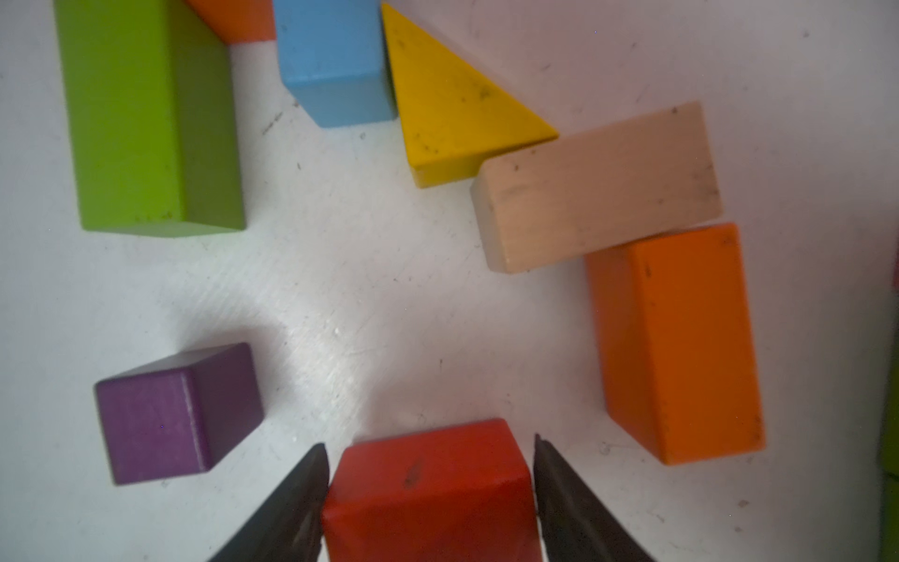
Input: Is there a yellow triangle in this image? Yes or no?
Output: yes
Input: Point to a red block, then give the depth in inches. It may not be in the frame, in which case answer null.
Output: x=427, y=491, 3.2 in
